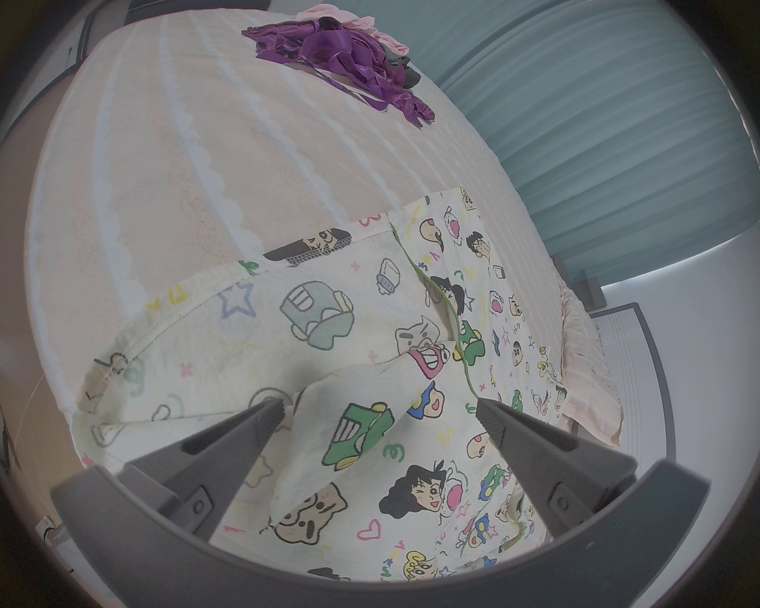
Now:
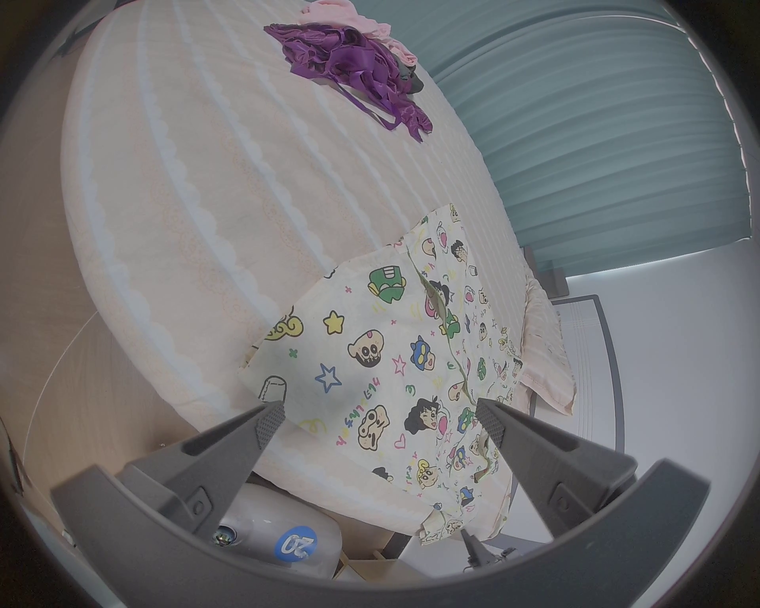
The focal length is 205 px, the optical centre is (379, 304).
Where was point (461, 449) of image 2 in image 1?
[483, 519]
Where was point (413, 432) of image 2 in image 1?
[398, 516]
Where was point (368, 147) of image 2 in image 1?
[343, 118]
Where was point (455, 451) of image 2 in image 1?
[474, 523]
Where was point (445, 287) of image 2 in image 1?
[459, 289]
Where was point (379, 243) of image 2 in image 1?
[344, 217]
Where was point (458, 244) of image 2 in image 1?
[477, 236]
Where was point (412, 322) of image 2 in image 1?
[402, 339]
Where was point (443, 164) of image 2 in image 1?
[452, 153]
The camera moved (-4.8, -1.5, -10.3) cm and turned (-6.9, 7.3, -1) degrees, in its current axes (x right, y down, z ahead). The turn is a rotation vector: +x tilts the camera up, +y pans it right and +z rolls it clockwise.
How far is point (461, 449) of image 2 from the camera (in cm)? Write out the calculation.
In image 1: (483, 519)
Lens distortion: too large to triangulate
Depth by eye ≈ 32.0 cm
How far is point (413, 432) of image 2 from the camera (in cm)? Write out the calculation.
In image 1: (398, 516)
Lens distortion: too large to triangulate
Depth by eye ≈ 23.6 cm
